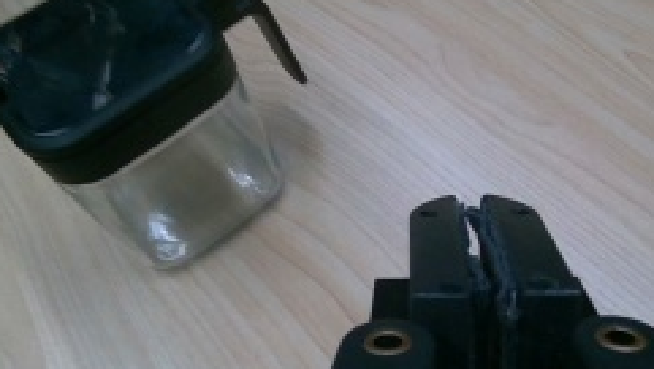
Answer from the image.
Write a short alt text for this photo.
A clear container with a dark lid and a handle sits on a pale wood-grain surface near a black gripper.
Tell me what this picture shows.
It shows a see-through container with a black top on a light wood-patterned surface, with the black jaws of a gripper at the lower right.
What's the distance to the jar located at (x=137, y=109) from the camera position? No need to be exact.
Close to 0.20 metres.
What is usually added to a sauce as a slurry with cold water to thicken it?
Cornstarch
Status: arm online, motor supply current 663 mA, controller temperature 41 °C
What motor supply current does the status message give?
663 mA
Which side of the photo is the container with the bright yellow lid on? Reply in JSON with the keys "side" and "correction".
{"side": "left", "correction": "The container's lid is dark, not bright yellow."}
